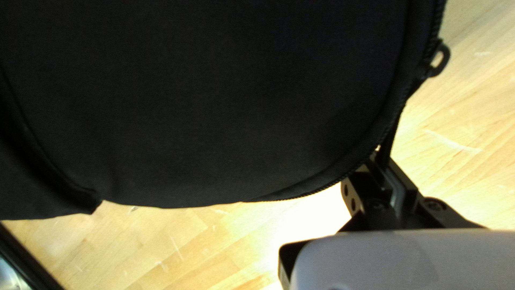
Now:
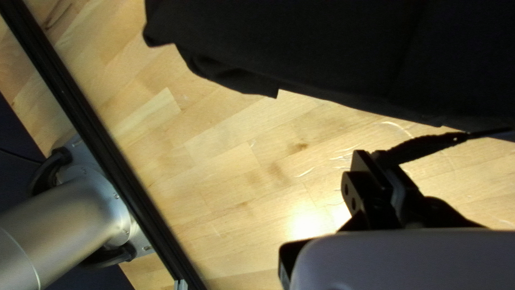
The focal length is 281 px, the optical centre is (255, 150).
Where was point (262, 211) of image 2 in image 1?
[97, 243]
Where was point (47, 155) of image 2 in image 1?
out of view
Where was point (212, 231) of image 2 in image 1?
[76, 269]
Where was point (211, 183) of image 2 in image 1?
[59, 229]
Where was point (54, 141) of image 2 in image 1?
out of view
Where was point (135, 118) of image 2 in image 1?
out of view
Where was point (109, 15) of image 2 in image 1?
out of view
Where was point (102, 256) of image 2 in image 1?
out of view
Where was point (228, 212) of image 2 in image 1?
[78, 250]
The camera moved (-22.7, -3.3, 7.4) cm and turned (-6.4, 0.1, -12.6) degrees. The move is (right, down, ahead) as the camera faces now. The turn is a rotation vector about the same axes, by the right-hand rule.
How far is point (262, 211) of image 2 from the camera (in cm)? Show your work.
In image 1: (97, 243)
Lens distortion: small
With the camera's turn undone = (97, 243) rotated by (6.4, -0.1, 12.6) degrees = (87, 174)
Shift in x = 87 − 262 = -175 px
Pixels from centre = 87 − 255 = -168 px
Depth = (focal length × move right − pixels from centre × move ahead) ÷ shift = (281 × (-22.7) − (-168) × 7.4) ÷ (-175) = (-6378.7 − (-1243.2)) ÷ (-175) = -5135.5 ÷ (-175) = 29.3 cm
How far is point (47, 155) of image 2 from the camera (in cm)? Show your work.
In image 1: out of view, so can't triangulate
Estimated depth ≈ 42.3 cm
